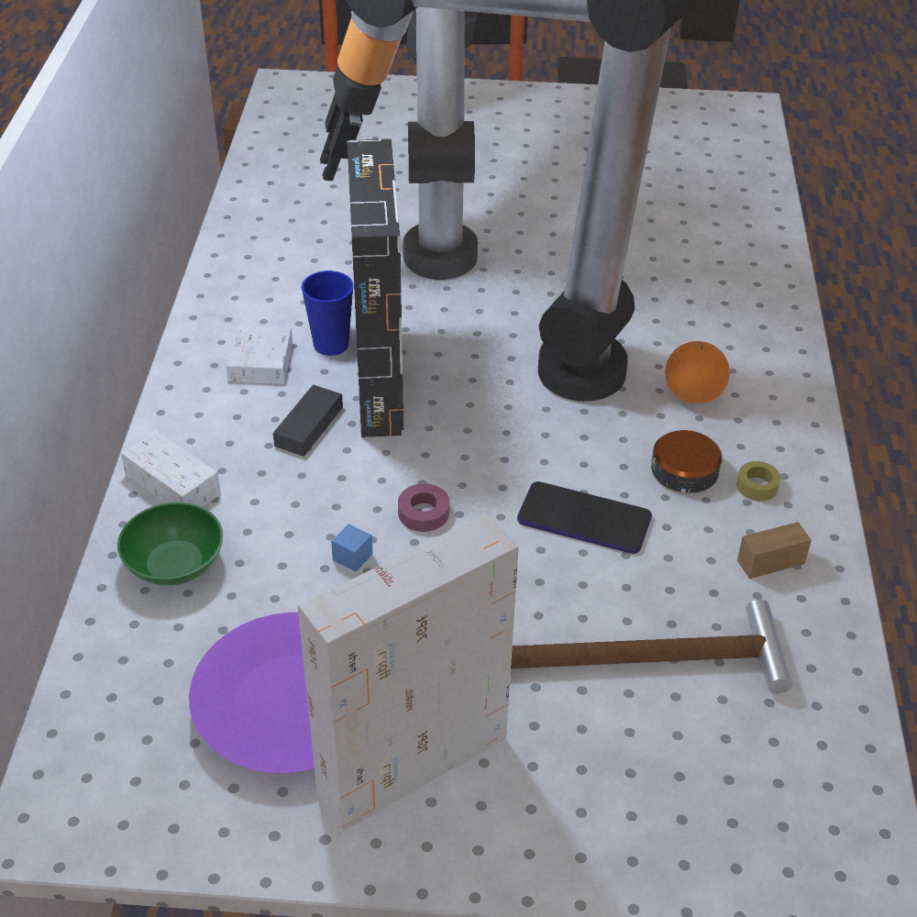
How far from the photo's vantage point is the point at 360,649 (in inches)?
46.65

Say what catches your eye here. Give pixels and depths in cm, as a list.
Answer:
- box (170, 471): 166.1 cm
- hammer (673, 650): 149.6 cm

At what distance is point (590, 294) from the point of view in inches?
67.90

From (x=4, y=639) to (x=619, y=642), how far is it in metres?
0.727

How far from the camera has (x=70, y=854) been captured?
133.5 cm

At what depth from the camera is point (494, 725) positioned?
1.407m

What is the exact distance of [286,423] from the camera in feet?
5.732

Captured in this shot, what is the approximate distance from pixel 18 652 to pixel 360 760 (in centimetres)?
59.6

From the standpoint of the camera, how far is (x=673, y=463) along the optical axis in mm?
1689

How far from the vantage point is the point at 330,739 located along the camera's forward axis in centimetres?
126.0

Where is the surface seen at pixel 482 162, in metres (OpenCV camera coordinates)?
(0.040, -0.481, 2.241)

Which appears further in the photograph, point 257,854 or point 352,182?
point 352,182

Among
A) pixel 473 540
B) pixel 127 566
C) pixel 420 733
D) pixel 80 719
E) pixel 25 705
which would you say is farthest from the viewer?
pixel 25 705

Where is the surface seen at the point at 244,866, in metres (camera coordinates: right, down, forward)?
(-0.206, 0.393, 1.329)

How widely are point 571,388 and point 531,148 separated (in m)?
0.631

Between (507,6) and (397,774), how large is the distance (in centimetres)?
84.5

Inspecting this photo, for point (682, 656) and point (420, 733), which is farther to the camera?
point (682, 656)

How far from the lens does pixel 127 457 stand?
1679 mm
